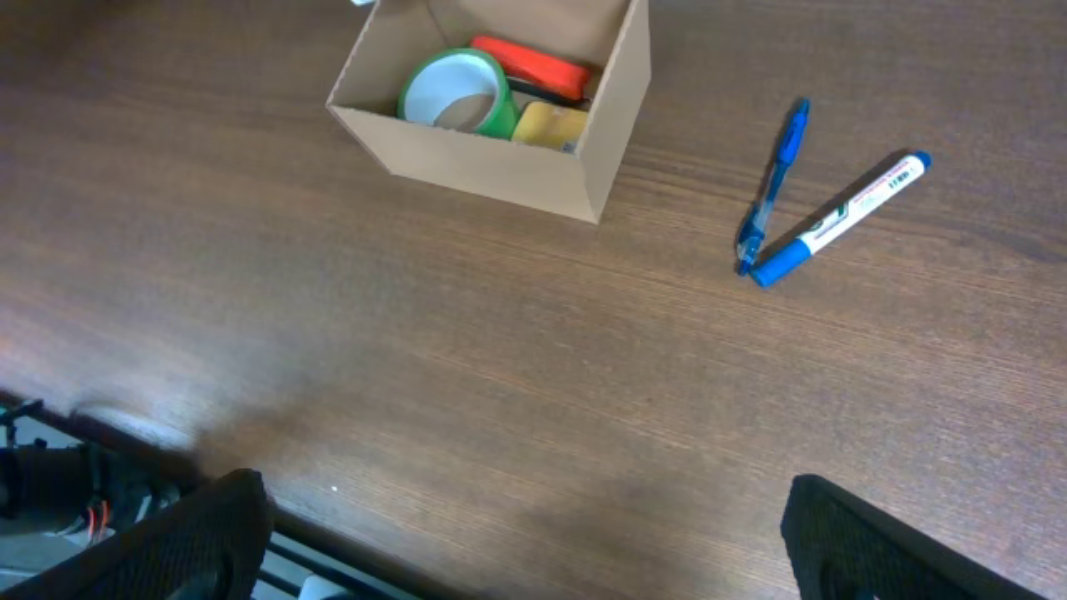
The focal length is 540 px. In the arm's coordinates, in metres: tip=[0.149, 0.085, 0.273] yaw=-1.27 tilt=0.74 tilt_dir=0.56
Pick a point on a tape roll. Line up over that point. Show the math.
Tape roll: at (460, 74)
Going straight down, the gripper lands at: (628, 467)
Gap right in the picture ≈ -0.119 m
Gap up in the picture ≈ 0.309 m
Picture right, in the arm's axes = (cos(yaw), sin(yaw)) = (cos(-1.27), sin(-1.27)) = (0.296, -0.955)
Picture up, in the arm's axes = (-sin(yaw), cos(yaw)) = (0.955, 0.296)
Move = gap right × picture right + gap up × picture up = -0.119 × (0.296, -0.955) + 0.309 × (0.955, 0.296) = (0.260, 0.205) m
Goal = tip + move = (0.149, 0.085) + (0.260, 0.205) = (0.409, 0.290) m
Length of the move = √(0.260² + 0.205²) = 0.331 m
Already lined up (within 0.02 m)? 0.331 ≥ 0.02, so no
